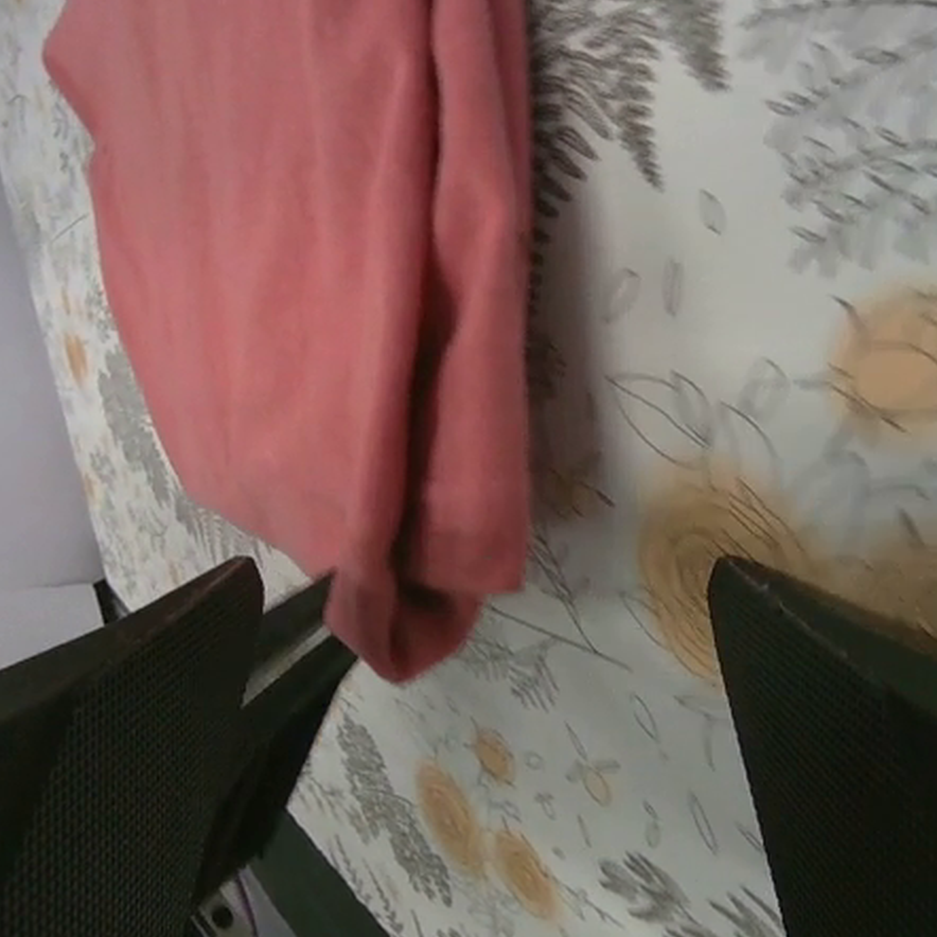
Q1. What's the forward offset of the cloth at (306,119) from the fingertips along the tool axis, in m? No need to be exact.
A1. 0.09 m.

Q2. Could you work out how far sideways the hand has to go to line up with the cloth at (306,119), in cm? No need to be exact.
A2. Left: 4 cm.

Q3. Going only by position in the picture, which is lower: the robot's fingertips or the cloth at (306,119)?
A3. The robot's fingertips.

